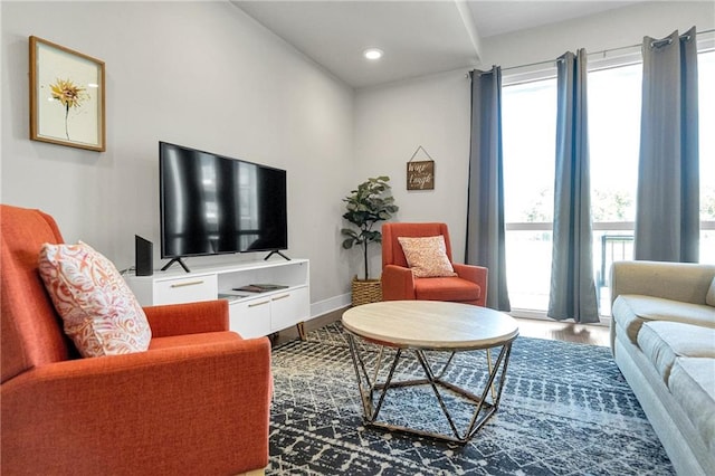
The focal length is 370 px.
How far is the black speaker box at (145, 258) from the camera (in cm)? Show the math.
Endpoints: (144, 237), (144, 276)
True span ~ 20.0 cm
Span in the image = 276 - 237 = 39 px
Distance = focal length * true span / span in the image = 370 * 20.0 / 39 = 189.7 cm
